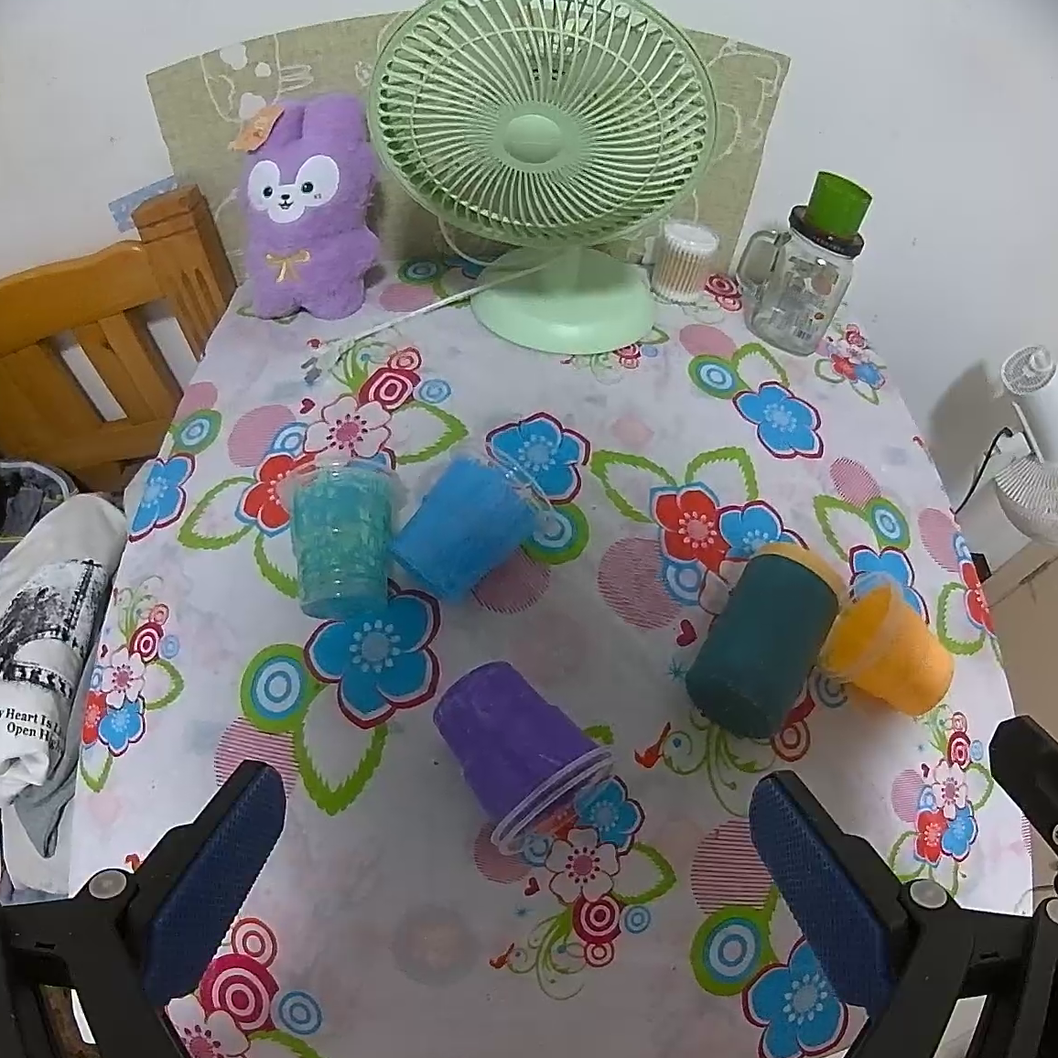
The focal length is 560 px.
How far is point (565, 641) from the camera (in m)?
0.34
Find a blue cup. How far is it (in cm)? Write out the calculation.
Pixel: (458, 534)
Opposite edges: (406, 574), (523, 477)
Size in the image = √((523 − 406)² + (574 − 477)²) = 152 px
Physical size ≈ 8.5 cm
Distance = focal length × physical size / size in the image = 560 × 8.5 / 152 = 31.3 cm
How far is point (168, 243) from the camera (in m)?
0.41
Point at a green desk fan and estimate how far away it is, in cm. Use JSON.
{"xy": [545, 150], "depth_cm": 25.0}
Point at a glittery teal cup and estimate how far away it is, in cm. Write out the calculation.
Pixel: (340, 544)
Opposite edges: (340, 463), (345, 620)
Size in the image = √((345 − 340)² + (620 − 463)²) = 157 px
Physical size ≈ 9.3 cm
Distance = focal length × physical size / size in the image = 560 × 9.3 / 157 = 33.2 cm
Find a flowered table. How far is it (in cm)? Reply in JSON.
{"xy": [600, 992], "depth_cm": 25.6}
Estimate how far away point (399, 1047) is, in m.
0.24
